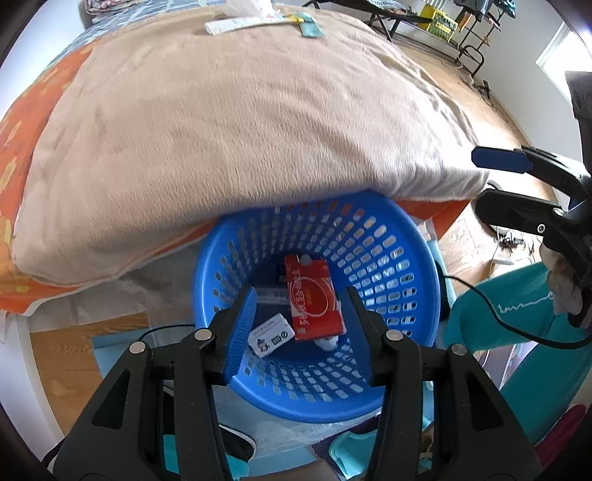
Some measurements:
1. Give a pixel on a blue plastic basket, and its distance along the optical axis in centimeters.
x=392, y=255, 28 centimeters
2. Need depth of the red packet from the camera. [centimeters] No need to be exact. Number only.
36
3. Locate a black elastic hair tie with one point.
No black elastic hair tie visible
